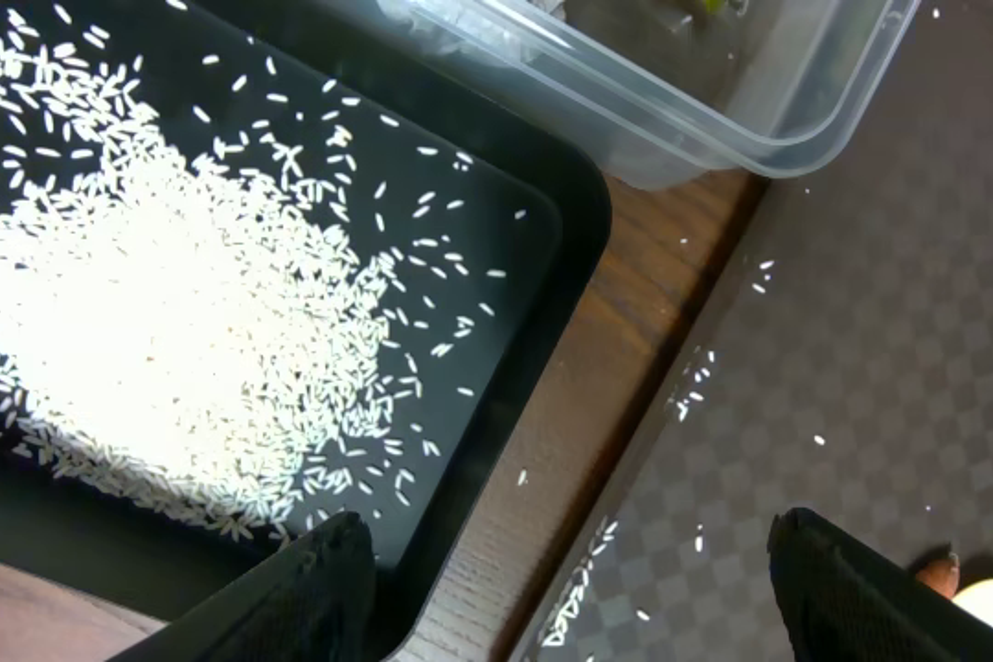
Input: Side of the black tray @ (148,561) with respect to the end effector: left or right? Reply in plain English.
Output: Relative to the gripper, the black tray @ (148,561) is on the left.
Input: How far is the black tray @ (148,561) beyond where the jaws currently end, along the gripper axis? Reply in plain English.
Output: The forward offset of the black tray @ (148,561) from the gripper's fingertips along the gripper's pointing direction is 2.8 inches.
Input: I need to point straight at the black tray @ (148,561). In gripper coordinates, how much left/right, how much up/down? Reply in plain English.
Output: Aligning the claw with the black tray @ (148,561) in the end effector's frame takes 5.4 inches left and 3.2 inches down.
